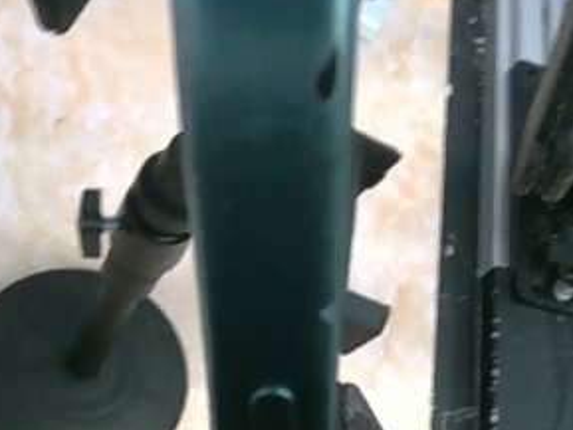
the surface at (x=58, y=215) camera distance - 47.2 centimeters
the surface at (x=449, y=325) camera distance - 54.2 centimeters
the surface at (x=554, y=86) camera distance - 12.0 centimeters
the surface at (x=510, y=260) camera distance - 56.5 centimeters
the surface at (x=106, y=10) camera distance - 54.4 centimeters
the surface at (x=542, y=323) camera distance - 55.4 centimeters
